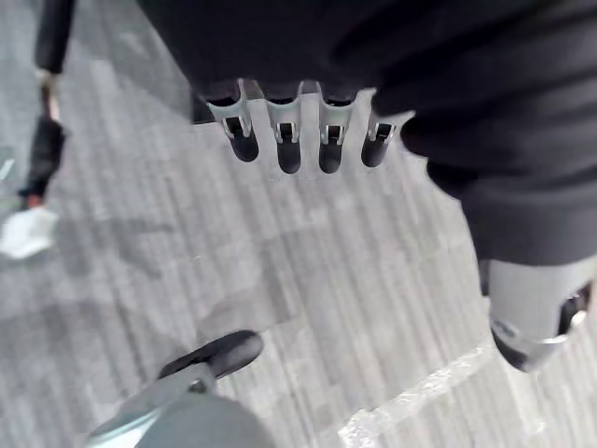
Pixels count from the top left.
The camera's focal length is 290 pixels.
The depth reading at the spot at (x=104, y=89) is 568 millimetres.
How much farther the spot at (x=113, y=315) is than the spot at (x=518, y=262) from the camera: 456 millimetres.
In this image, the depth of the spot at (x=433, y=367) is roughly 725 millimetres.
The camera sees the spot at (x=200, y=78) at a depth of 91 millimetres.
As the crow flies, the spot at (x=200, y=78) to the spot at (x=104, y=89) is 644 millimetres.
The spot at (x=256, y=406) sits 581 millimetres from the camera.
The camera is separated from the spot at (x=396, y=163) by 775 millimetres.
